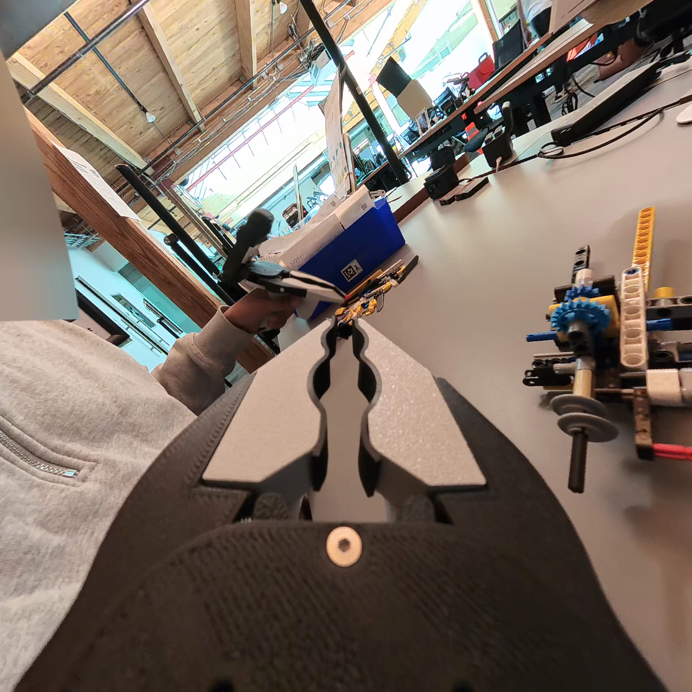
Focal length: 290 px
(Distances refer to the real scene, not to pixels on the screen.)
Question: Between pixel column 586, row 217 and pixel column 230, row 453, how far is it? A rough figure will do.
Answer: 0.4 m

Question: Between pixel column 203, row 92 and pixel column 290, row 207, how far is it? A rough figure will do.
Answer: 3.7 m

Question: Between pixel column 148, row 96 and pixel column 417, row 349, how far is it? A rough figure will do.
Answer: 5.8 m

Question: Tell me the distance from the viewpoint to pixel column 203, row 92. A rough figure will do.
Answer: 4.6 m

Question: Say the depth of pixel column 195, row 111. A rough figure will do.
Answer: 4.6 m

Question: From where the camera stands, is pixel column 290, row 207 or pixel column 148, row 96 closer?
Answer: pixel column 290, row 207

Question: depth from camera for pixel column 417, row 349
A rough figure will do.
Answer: 0.3 m

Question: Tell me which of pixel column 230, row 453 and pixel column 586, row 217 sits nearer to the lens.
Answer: pixel column 230, row 453

